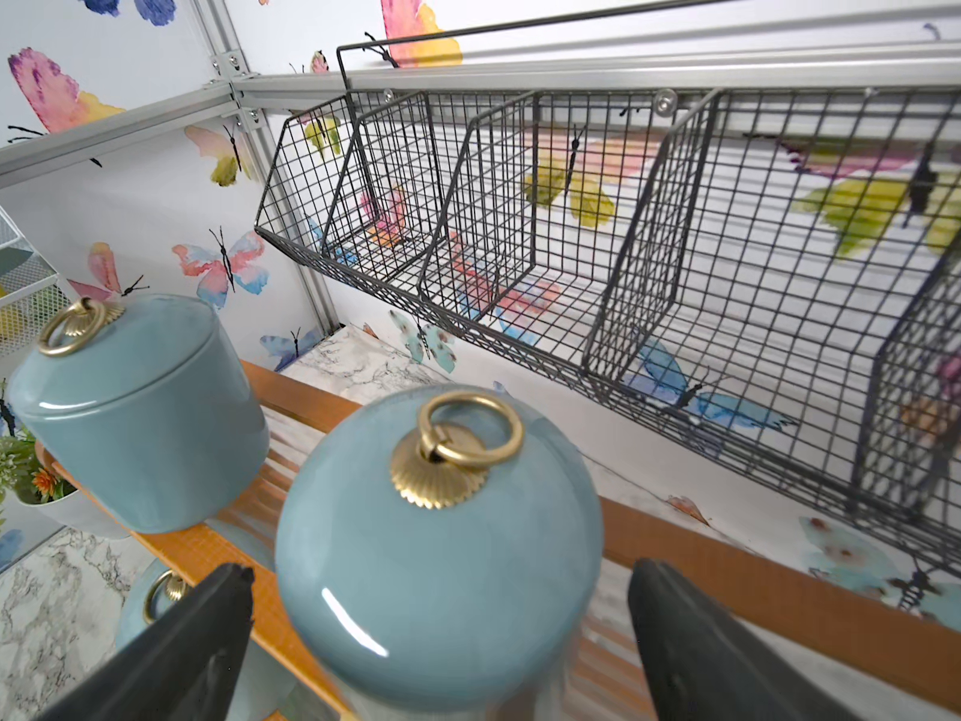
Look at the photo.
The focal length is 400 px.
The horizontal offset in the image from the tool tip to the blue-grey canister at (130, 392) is 11 centimetres left.
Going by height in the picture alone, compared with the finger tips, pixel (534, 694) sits lower.
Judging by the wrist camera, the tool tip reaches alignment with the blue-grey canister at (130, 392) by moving up.
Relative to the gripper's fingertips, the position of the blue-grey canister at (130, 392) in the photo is higher.
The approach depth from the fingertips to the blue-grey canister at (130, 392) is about 6 centimetres.
